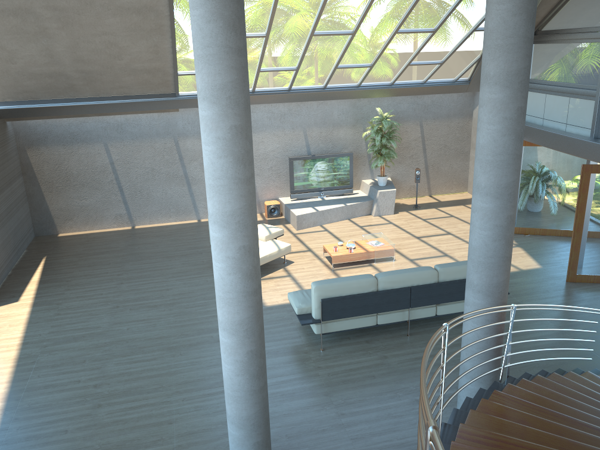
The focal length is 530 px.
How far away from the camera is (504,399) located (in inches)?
170

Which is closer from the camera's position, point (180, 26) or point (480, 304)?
point (480, 304)

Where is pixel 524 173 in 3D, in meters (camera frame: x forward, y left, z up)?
(10.60, -4.51, 1.04)

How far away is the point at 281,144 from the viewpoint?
12.6 m

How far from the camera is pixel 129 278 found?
9.47 meters

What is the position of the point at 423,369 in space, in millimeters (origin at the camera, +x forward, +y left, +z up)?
(2086, -489, -571)

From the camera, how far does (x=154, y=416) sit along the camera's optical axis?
19.1 ft

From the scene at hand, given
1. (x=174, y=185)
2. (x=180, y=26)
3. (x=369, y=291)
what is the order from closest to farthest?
(x=369, y=291)
(x=180, y=26)
(x=174, y=185)

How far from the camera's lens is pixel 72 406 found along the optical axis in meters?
6.05

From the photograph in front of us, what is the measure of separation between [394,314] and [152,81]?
20.6ft

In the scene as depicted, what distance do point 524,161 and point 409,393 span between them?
637 cm

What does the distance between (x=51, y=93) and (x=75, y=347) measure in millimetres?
5091

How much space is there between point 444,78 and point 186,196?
6456 millimetres

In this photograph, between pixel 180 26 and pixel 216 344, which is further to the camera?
pixel 180 26

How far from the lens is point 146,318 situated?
8.02 metres

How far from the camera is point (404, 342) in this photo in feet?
23.4

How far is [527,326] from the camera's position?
7.43 meters

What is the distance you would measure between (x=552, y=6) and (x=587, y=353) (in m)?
6.12

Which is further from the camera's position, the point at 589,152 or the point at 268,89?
the point at 268,89

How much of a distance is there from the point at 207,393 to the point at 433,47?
7575 millimetres

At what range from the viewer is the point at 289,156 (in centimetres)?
1274

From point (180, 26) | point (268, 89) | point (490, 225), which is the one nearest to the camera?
point (490, 225)

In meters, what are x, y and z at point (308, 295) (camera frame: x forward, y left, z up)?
(7.26, -0.12, -0.97)
